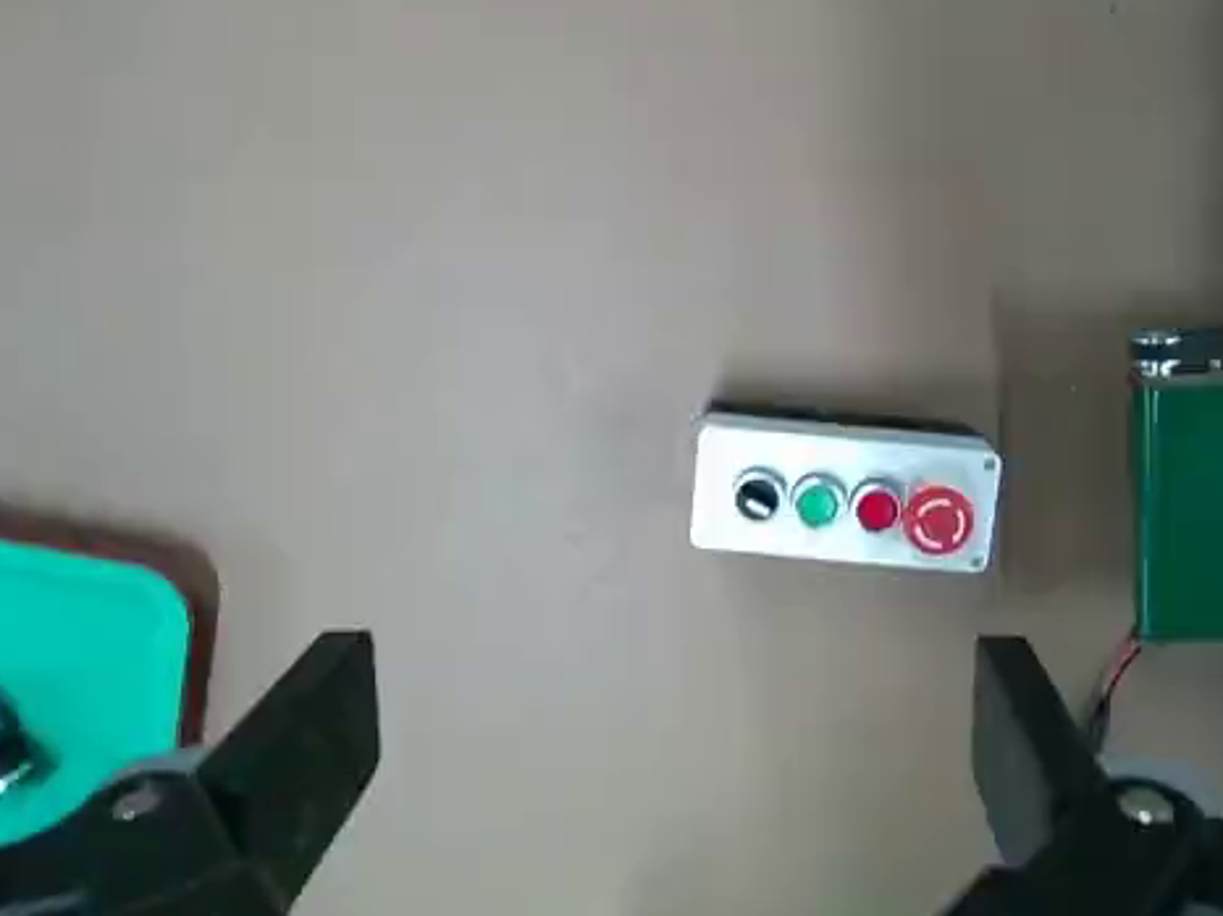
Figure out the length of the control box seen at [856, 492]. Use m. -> approx. 0.17 m
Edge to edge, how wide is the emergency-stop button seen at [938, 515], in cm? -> approx. 4 cm
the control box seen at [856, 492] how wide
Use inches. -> approx. 3 in
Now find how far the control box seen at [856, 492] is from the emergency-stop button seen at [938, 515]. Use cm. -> approx. 5 cm
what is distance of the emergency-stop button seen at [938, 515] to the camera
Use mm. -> approx. 555 mm
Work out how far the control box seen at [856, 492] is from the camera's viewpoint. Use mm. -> approx. 566 mm
